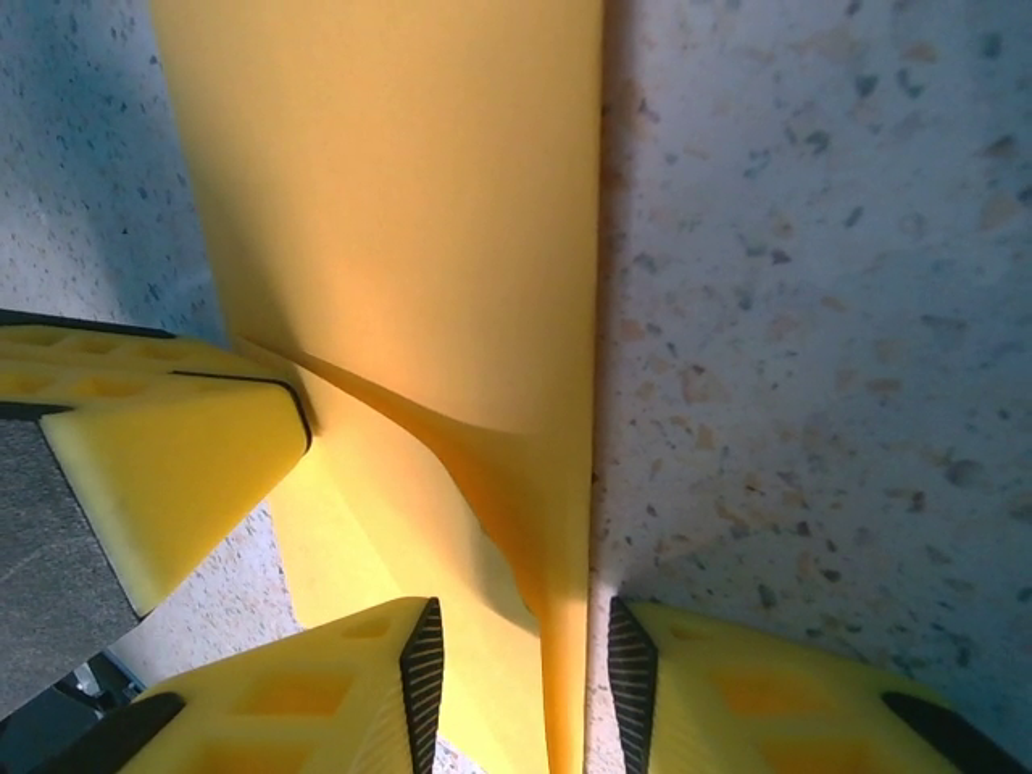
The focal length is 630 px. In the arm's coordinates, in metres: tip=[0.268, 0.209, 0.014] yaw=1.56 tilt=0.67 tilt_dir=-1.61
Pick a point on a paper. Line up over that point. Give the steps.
Paper: pixel (405, 212)
Going straight down, the gripper lands at: (554, 602)
Offset right in the picture ≈ -0.026 m
Offset up in the picture ≈ 0.057 m
Picture right, in the arm's axes = (cos(yaw), sin(yaw)) = (cos(1.56), sin(1.56)) = (0.011, 1.000)
Picture up, in the arm's axes = (-sin(yaw), cos(yaw)) = (-1.000, 0.011)
Move = offset right * picture right + offset up * picture up = -0.026 * (0.011, 1.000) + 0.057 * (-1.000, 0.011) = (-0.057, -0.025) m
New position = tip + move = (0.268, 0.209) + (-0.057, -0.025) = (0.211, 0.184) m
Distance to move = sqrt((-0.057)^2 + (-0.025)^2) = 0.062 m
Already lined up (within 0.02 m)? 0.062 >= 0.02, so no
